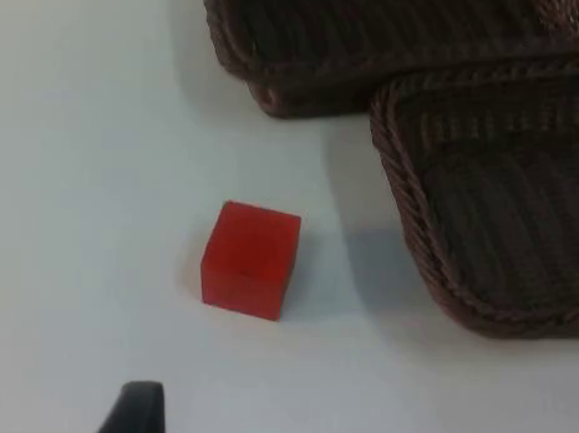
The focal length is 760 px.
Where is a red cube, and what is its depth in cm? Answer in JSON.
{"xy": [250, 251], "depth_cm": 43.4}
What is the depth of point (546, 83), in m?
0.490
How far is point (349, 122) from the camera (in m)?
0.550
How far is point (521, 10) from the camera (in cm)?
58.6
